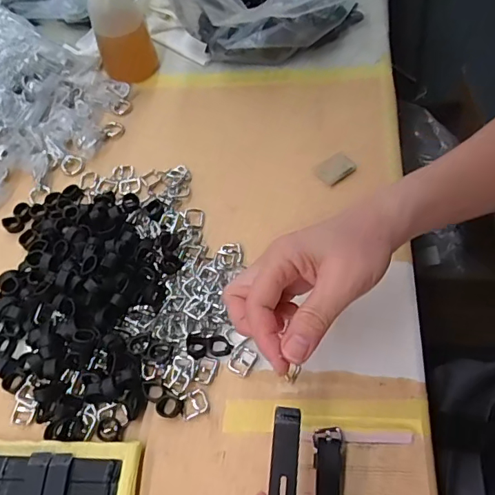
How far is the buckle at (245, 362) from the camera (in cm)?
38.9
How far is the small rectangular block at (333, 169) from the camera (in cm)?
48.7
